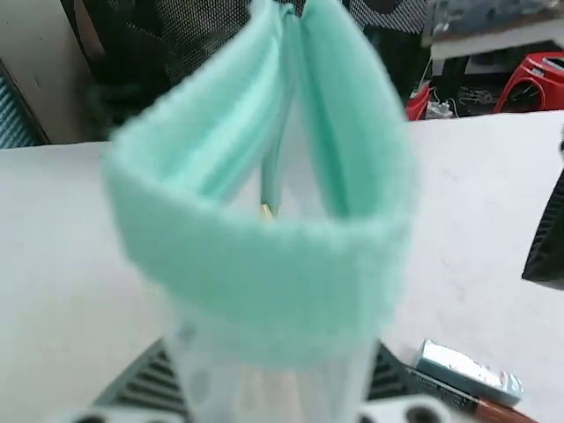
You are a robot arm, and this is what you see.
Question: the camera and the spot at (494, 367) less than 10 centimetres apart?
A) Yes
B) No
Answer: B) No

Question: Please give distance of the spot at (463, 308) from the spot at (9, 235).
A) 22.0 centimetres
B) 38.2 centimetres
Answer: B) 38.2 centimetres

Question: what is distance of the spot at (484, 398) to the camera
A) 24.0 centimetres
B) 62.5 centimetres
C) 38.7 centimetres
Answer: A) 24.0 centimetres

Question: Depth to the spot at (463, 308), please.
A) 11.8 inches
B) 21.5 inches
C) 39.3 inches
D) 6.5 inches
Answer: A) 11.8 inches

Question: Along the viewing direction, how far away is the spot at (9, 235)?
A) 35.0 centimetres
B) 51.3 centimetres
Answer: A) 35.0 centimetres

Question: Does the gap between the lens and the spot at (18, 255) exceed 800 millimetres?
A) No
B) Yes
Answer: A) No

